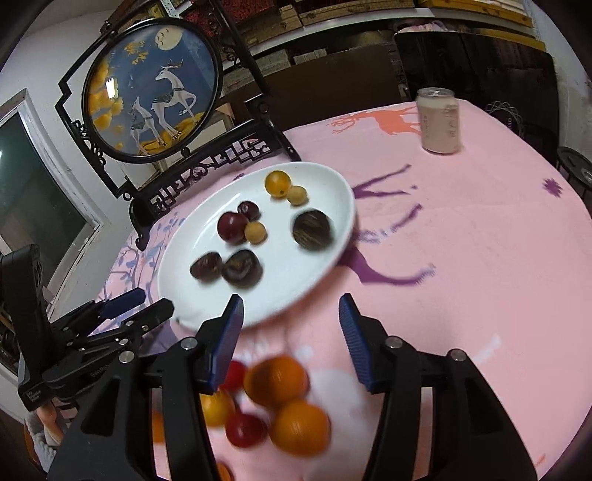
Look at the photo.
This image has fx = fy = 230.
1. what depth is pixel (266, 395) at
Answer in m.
The camera sees pixel (266, 395) at a depth of 0.122 metres.
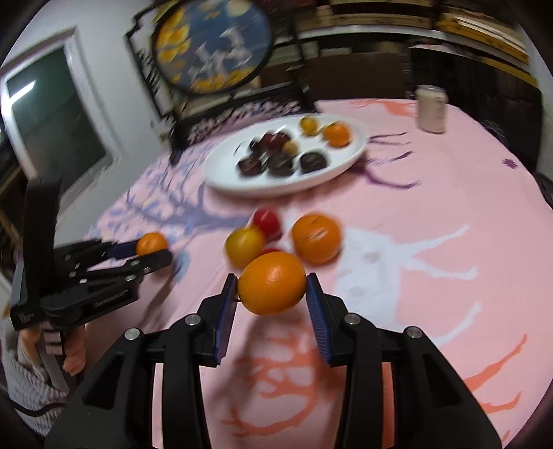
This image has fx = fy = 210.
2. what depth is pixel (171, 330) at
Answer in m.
The camera sees pixel (171, 330) at a depth of 0.066 metres.
